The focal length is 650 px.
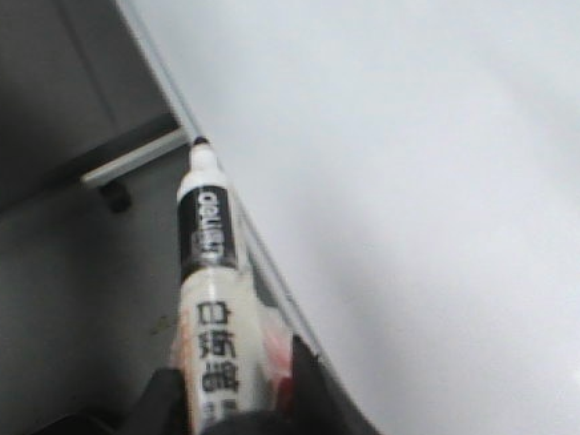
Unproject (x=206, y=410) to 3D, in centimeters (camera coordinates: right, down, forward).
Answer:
(-1.2, 2.8, 9.4)

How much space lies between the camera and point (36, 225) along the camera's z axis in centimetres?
129.6

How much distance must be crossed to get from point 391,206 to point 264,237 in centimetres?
12.6

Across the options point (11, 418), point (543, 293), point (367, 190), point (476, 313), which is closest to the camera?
point (543, 293)

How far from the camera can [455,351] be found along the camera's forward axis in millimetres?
352

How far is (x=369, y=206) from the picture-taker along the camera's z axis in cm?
39.2

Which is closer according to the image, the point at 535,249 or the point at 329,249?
the point at 535,249

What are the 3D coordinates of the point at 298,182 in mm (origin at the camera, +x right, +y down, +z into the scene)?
(6, -23, 438)

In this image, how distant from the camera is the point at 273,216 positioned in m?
0.464

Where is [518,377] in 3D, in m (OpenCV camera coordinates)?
(0.108, 0.077, 0.325)

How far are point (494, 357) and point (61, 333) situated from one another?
3.336 feet

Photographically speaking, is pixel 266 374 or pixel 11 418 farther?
pixel 11 418

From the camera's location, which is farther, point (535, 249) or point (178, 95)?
point (178, 95)

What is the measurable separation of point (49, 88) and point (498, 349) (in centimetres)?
90.9

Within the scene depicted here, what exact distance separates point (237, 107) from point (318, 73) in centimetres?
8.7

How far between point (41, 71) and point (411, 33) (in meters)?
0.800

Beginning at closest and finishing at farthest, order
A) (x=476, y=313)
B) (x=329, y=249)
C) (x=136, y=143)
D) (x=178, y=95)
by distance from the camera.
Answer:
(x=476, y=313), (x=329, y=249), (x=178, y=95), (x=136, y=143)

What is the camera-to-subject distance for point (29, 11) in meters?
0.891

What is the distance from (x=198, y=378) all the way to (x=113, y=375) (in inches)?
44.00

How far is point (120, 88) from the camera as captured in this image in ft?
3.685

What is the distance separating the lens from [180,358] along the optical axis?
0.117 meters

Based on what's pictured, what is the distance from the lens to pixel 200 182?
159mm

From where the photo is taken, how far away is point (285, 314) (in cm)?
46.8
